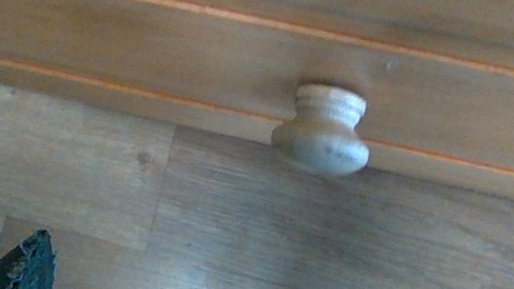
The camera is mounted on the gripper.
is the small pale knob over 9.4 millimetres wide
yes
